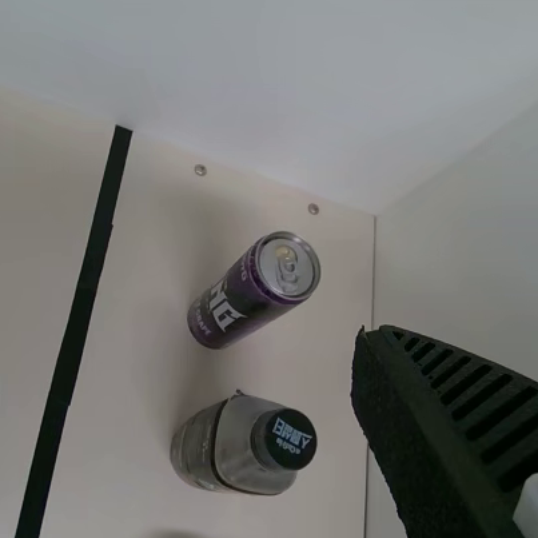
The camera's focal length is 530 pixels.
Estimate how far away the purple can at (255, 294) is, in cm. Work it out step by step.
Real size: about 5.1 cm
Opposite edges: (230, 268), (276, 316)
Size in the image = sqrt((276 - 230)^2 + (316 - 268)^2) = 66 px
Depth = focal length * real size / size in the image = 530 * 5.1 / 66 = 41.0 cm
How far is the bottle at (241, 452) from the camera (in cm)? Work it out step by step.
Real size: about 6.5 cm
Opposite edges: (230, 490), (258, 398)
Size in the image = sqrt((258 - 230)^2 + (490 - 398)^2) = 96 px
Depth = focal length * real size / size in the image = 530 * 6.5 / 96 = 35.9 cm
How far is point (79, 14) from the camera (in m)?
0.43
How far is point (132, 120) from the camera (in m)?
0.54
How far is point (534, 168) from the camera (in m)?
0.43
